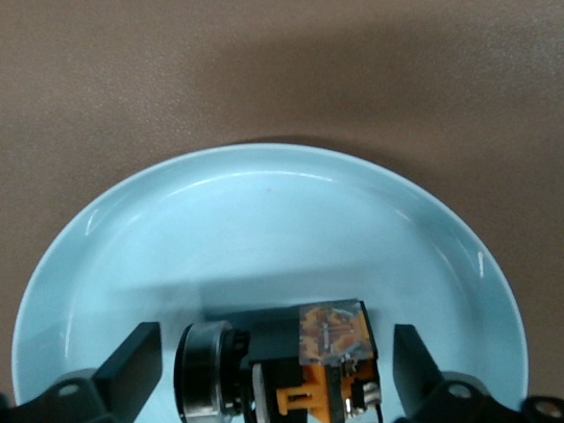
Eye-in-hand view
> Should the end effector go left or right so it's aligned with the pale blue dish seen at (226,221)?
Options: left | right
left
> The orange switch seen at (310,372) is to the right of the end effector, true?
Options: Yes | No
Yes
